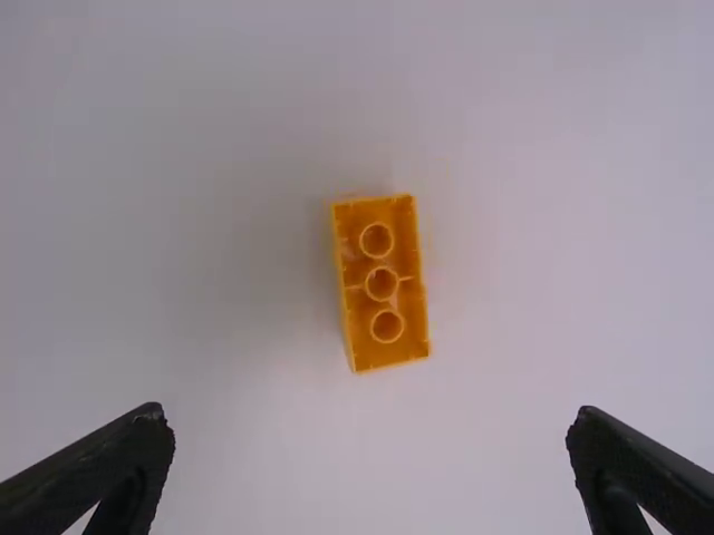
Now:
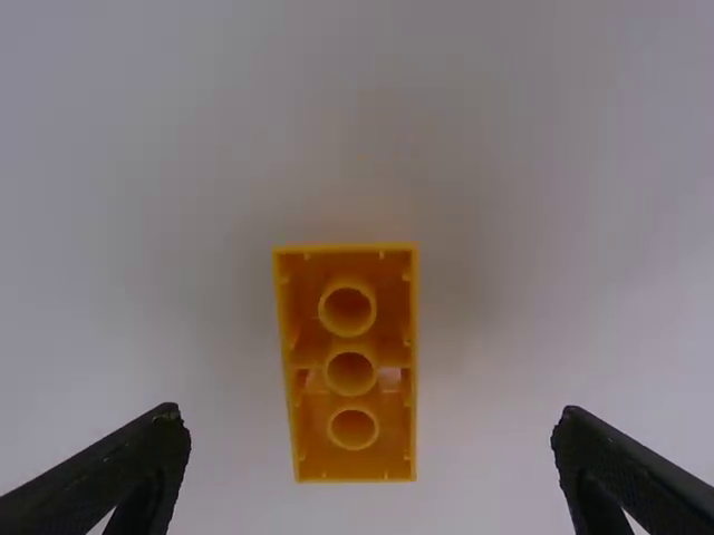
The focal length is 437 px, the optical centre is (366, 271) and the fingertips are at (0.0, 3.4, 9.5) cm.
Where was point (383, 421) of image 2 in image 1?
[406, 317]
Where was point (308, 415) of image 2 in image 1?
[356, 325]
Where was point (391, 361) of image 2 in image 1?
[406, 273]
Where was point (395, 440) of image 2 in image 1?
[415, 330]
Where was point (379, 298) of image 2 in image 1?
[395, 229]
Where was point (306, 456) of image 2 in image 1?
[358, 353]
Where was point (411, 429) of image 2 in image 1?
[424, 319]
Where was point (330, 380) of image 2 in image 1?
[370, 291]
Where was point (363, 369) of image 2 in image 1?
[390, 281]
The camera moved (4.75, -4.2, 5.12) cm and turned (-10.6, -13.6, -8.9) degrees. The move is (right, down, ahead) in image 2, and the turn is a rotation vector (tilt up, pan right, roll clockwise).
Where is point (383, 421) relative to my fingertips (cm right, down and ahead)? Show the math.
Same point in image 1: (406, 317)
Lens distortion: small
With the camera's turn undone = (406, 317) rotated by (10.6, 13.6, 8.9) degrees = (513, 250)
Disparity in y = 250 - 421 = -171 px
Pixels from centre = 250 - 271 = -21 px
Depth = (focal length * move down - pixels from centre * move ahead) / disparity = (437 * (-4.2) - (-21) * 5.12) / (-171) = (-1835.4 - (-107.52)) / (-171) = -1727.88 / (-171) = 10.1 cm
Right of the camera = (x - centre x) * depth / focal length = (383 - 366) * 10.1 / 437 = 0.4 cm
Down from the camera = (y - centre y) * depth / focal length = (421 - 271) * 10.1 / 437 = 3.5 cm
From the fingertips = (right, down, depth) - fingertips = (0.4, 3.5, 10.1) - (0.0, 3.4, 9.5) = (0.4, 0.1, 0.6) cm
Between the fingers? maybe
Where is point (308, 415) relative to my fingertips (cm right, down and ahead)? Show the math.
Same point in image 1: (356, 325)
Lens distortion: small
With the camera's turn undone = (356, 325) rotated by (10.6, 13.6, 8.9) degrees = (459, 250)
Disparity in y = 250 - 415 = -165 px
Pixels from centre = 250 - 271 = -21 px
Depth = (focal length * move down - pixels from centre * move ahead) / disparity = (437 * (-4.2) - (-21) * 5.12) / (-165) = (-1835.4 - (-107.52)) / (-165) = -1727.88 / (-165) = 10.5 cm
Right of the camera = (x - centre x) * depth / focal length = (308 - 366) * 10.5 / 437 = -1.4 cm
Down from the camera = (y - centre y) * depth / focal length = (415 - 271) * 10.5 / 437 = 3.5 cm
From the fingertips = (right, down, depth) - fingertips = (-1.4, 3.5, 10.5) - (0.0, 3.4, 9.5) = (-1.4, 0.1, 1.0) cm
Between the fingers? maybe
